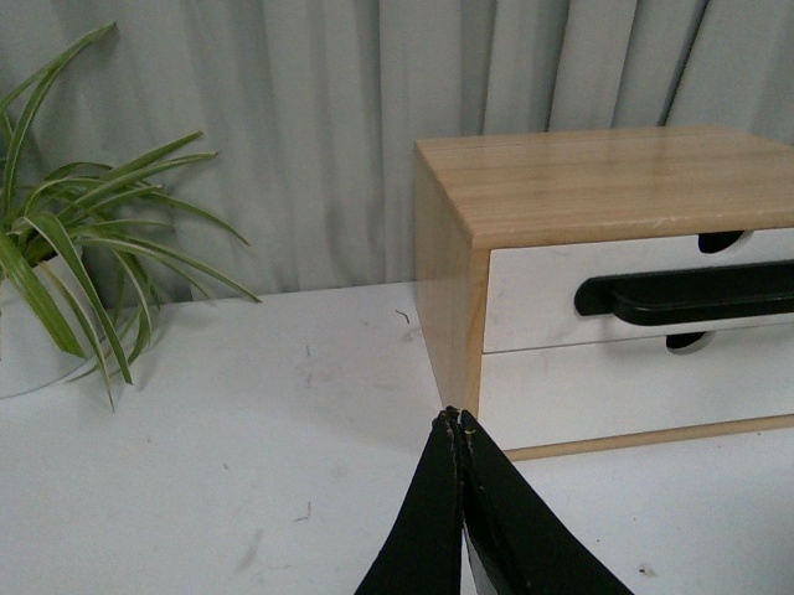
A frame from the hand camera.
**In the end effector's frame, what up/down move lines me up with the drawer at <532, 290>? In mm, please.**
83 millimetres down.

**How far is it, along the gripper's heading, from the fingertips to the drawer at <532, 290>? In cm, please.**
20.4 centimetres.

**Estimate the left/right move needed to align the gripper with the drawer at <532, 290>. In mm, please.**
79 millimetres right.

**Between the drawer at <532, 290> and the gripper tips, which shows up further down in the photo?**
The gripper tips.

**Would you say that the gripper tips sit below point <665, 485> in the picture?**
No.

